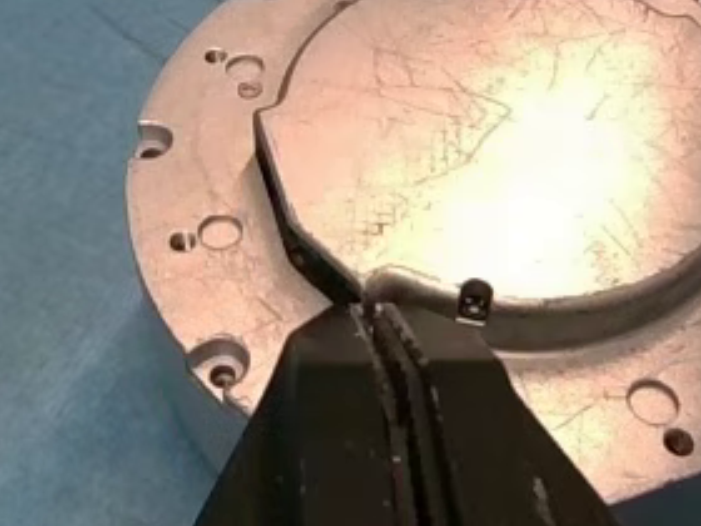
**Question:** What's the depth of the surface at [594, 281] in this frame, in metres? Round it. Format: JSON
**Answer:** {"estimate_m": 0.11}

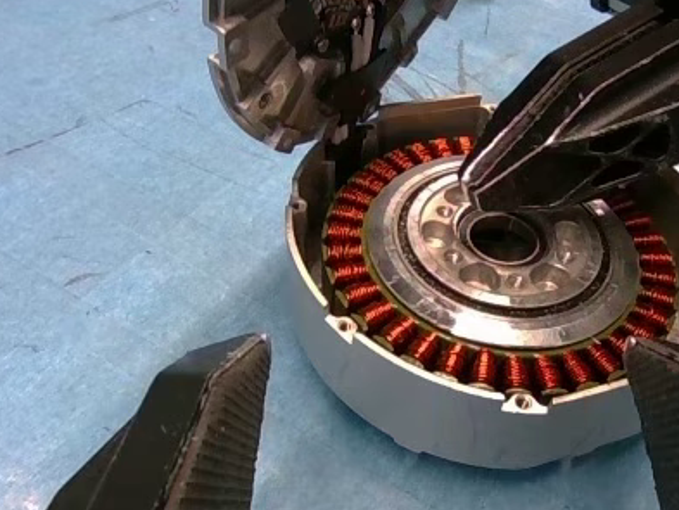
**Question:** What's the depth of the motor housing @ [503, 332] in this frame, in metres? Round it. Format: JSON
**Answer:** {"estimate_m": 0.12}

